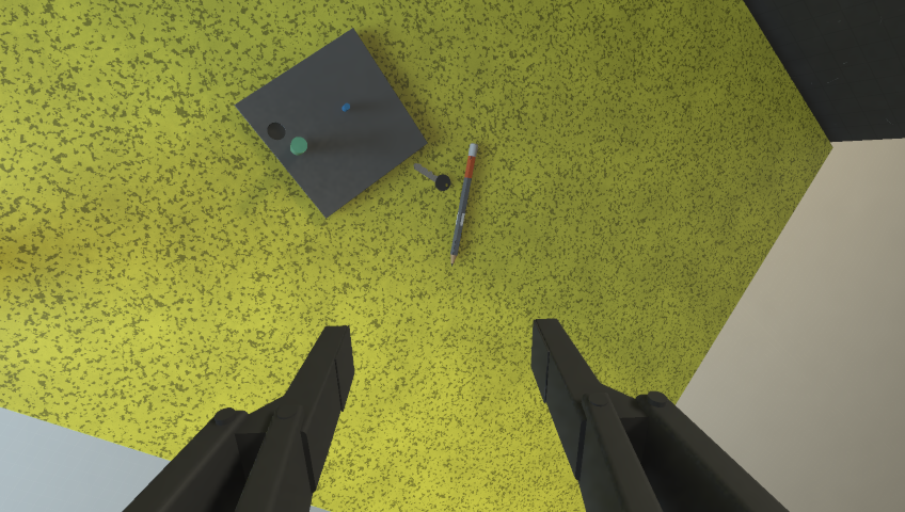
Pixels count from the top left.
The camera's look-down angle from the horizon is 66°.
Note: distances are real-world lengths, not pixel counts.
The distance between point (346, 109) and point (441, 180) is 128 millimeters.
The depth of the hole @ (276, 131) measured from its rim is 7 millimeters.
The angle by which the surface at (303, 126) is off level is 0°.
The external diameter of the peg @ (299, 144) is 13 millimeters.
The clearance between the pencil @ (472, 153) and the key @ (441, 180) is 14 millimeters.
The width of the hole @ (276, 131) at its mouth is 16 millimeters.
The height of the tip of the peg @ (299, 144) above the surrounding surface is 56 millimeters.
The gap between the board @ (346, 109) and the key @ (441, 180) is 10 millimeters.
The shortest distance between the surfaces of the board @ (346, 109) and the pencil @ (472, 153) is 52 millimeters.
